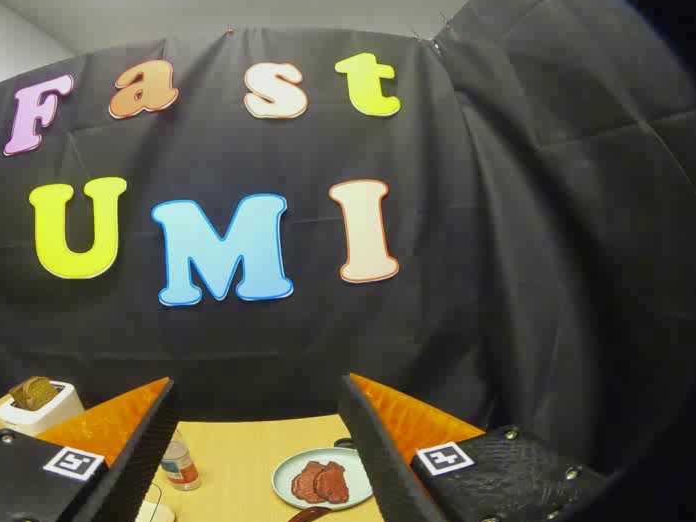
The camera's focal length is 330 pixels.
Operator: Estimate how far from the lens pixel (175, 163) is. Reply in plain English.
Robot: From the viewpoint of this photo, pixel (175, 163) is 29.3 inches away.
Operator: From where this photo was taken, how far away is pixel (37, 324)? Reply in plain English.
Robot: Pixel (37, 324) appears at a camera distance of 23.1 inches.
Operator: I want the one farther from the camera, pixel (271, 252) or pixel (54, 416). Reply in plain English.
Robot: Given pixel (271, 252) and pixel (54, 416), the farther one from the lens is pixel (271, 252).
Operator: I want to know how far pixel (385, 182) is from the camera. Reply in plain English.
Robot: The distance from the camera to pixel (385, 182) is 35.9 inches.
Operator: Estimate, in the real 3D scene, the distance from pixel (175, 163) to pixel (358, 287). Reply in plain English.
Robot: The distance of pixel (175, 163) from pixel (358, 287) is about 24.8 inches.
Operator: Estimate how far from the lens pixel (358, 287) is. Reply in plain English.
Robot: Pixel (358, 287) has a depth from the camera of 34.4 inches.
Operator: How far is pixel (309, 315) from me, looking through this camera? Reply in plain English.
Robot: Pixel (309, 315) has a depth from the camera of 33.1 inches.
